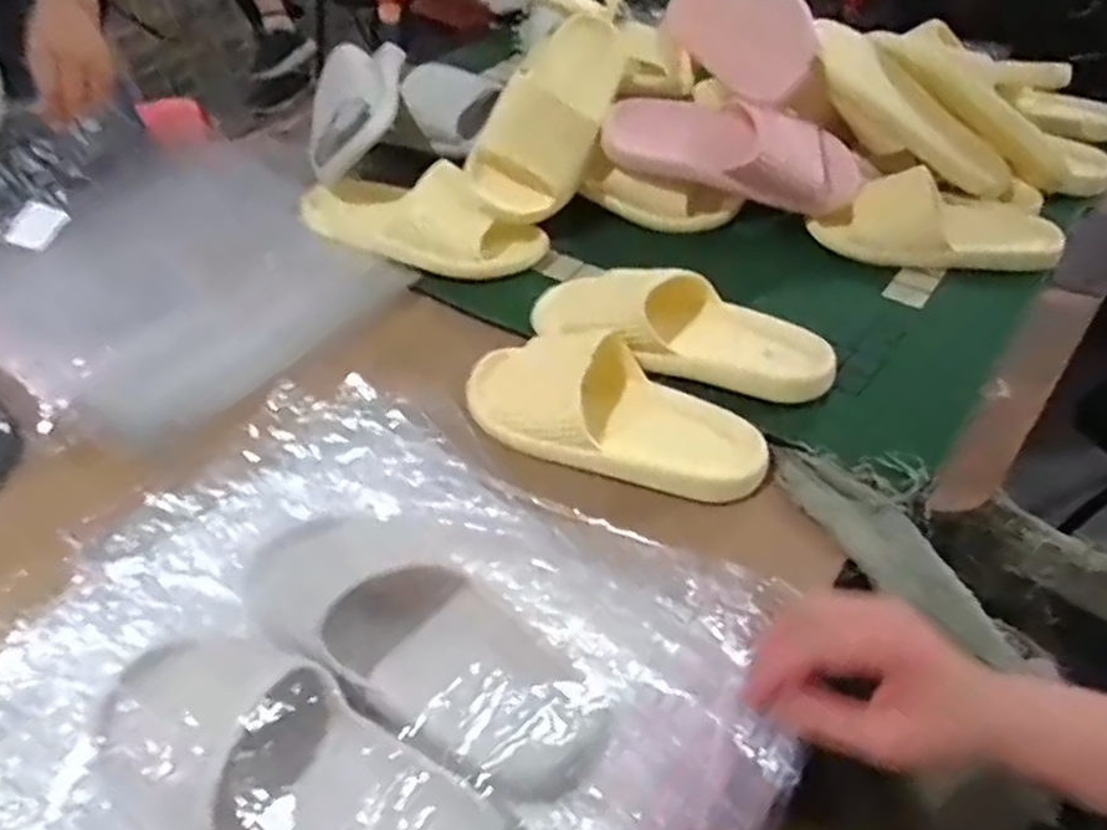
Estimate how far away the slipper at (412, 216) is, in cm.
84.1
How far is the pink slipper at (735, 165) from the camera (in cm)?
85.0
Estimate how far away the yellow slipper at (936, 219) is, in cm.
83.2
